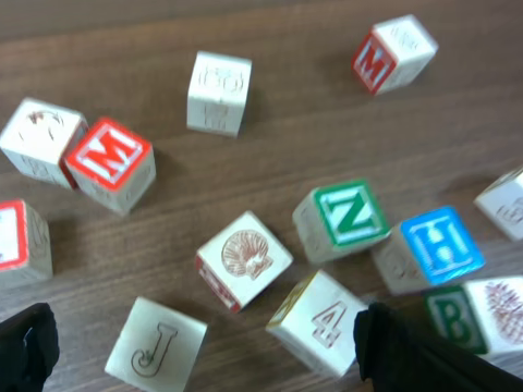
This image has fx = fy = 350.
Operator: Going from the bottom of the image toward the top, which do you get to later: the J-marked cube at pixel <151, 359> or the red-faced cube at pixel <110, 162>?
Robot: the red-faced cube
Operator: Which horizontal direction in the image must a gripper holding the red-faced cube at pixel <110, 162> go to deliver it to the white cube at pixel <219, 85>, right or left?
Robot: right
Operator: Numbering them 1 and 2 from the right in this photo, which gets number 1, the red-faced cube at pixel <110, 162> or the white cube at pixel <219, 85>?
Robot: the white cube
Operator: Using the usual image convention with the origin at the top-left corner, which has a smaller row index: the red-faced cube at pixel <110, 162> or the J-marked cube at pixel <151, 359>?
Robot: the red-faced cube
